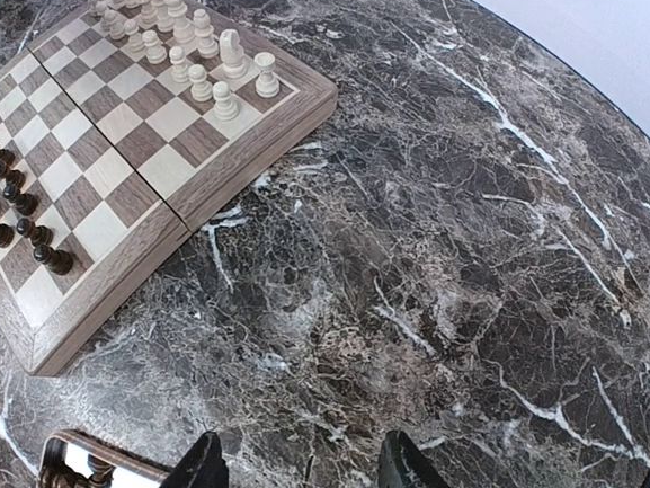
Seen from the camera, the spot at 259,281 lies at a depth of 237 mm.
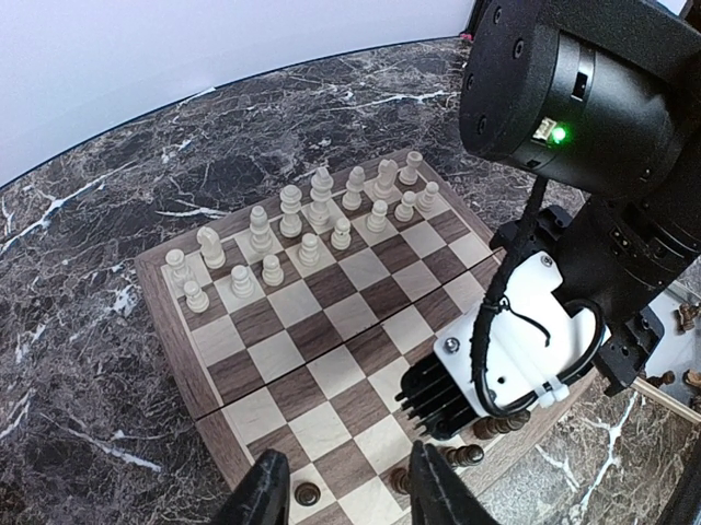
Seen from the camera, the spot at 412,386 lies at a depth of 141 mm.
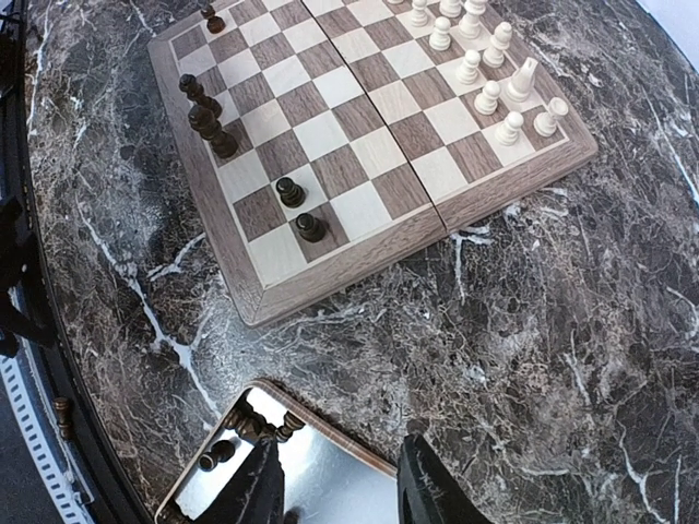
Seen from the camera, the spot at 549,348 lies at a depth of 235 mm.
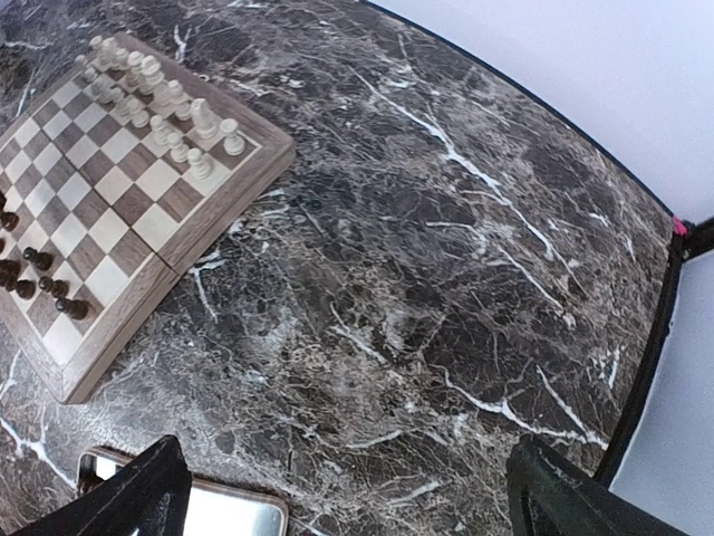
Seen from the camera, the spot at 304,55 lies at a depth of 367 mm.
